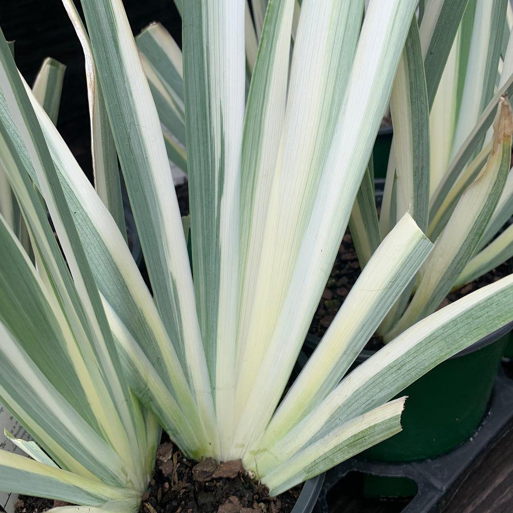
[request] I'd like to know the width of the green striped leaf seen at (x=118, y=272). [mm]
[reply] ~26 millimeters
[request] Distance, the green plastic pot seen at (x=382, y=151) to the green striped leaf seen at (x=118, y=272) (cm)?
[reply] ~41.0 centimeters
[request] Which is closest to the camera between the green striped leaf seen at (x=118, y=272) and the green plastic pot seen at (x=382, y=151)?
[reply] The green striped leaf
